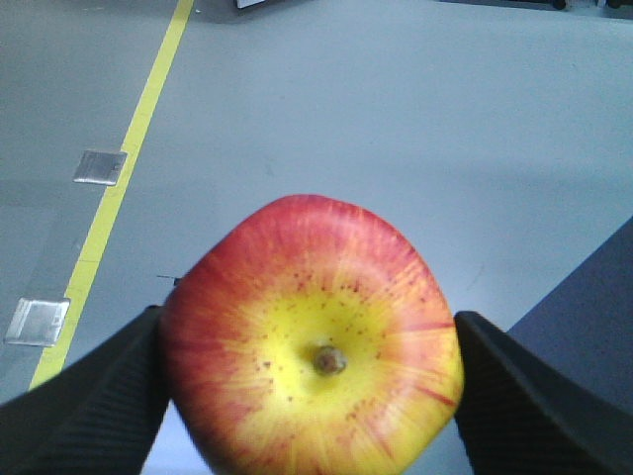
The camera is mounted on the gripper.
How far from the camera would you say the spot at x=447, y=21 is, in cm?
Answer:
173
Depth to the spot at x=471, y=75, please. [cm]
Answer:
159
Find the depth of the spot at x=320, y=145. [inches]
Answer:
56
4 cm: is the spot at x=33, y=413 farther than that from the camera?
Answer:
Yes.
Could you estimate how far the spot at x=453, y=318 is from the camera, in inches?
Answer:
5
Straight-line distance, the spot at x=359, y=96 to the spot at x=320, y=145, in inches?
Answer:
9
